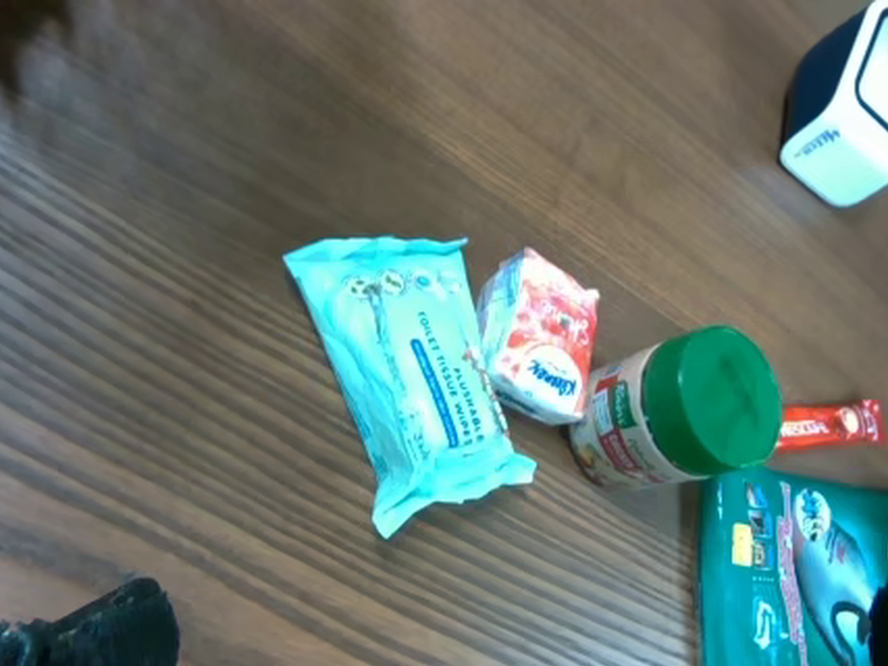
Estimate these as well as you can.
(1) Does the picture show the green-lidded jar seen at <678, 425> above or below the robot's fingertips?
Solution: The green-lidded jar seen at <678, 425> appears above the robot's fingertips in the picture.
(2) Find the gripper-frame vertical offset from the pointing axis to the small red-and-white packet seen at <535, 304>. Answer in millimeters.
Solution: Move the gripper 38 mm down.
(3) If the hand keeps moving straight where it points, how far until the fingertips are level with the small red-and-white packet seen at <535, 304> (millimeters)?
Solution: 230 mm in the pointing direction.
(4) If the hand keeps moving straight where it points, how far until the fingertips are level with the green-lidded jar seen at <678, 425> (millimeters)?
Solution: 177 mm in the pointing direction.
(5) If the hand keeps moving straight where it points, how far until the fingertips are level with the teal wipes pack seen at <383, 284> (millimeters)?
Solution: 202 mm in the pointing direction.
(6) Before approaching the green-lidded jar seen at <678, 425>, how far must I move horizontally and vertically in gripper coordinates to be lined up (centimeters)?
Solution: Go 6.5 cm to the right and 7.2 cm down.
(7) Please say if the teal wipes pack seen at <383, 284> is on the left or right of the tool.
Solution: I'm going with left.
